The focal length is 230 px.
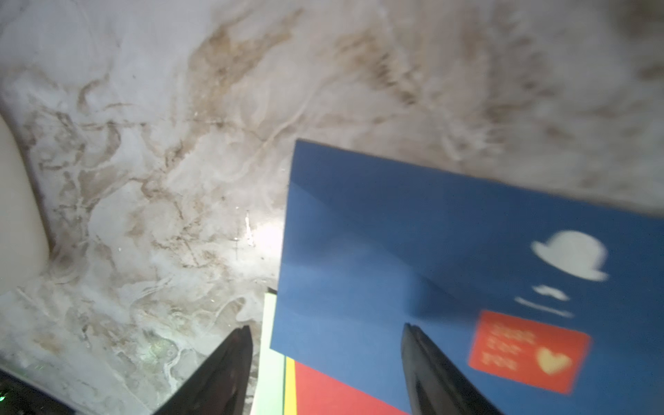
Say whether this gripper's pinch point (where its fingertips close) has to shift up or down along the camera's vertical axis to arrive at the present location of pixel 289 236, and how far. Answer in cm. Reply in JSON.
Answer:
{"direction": "up", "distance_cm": 3.6}

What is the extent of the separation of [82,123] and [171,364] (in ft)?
0.60

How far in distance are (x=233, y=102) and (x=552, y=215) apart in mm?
133

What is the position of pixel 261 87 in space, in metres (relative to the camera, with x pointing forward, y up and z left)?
(0.099, 0.047, 0.028)

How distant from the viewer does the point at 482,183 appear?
87 millimetres

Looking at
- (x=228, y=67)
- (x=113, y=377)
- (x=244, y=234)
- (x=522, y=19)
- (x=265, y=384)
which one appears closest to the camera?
(x=522, y=19)

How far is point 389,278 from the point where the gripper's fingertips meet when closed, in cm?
3.5

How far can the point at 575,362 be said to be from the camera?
0.307ft

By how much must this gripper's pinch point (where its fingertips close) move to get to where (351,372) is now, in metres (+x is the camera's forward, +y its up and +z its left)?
(0.027, -0.032, -0.013)

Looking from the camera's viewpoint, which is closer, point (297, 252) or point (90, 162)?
point (297, 252)

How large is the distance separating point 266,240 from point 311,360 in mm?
69

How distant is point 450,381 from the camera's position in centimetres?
6.4

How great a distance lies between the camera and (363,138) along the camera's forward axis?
95 millimetres

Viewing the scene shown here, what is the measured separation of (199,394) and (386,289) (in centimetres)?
7.5

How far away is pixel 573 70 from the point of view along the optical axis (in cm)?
7.2

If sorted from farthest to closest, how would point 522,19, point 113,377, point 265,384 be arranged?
point 113,377, point 265,384, point 522,19

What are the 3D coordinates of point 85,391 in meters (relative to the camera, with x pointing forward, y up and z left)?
(0.275, -0.206, 0.286)

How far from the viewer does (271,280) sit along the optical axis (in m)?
0.14

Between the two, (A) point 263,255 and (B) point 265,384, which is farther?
(B) point 265,384

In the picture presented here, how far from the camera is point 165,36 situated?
0.10 meters

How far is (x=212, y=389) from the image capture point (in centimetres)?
6.7

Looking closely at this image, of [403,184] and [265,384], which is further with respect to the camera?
[265,384]

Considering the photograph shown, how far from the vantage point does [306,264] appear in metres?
0.11

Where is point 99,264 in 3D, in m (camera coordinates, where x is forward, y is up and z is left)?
(0.177, -0.042, 0.173)

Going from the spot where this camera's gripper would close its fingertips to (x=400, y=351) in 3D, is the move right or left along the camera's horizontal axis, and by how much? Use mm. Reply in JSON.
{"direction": "right", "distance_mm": 35}

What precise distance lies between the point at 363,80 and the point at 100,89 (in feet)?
0.45

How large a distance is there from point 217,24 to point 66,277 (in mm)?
239
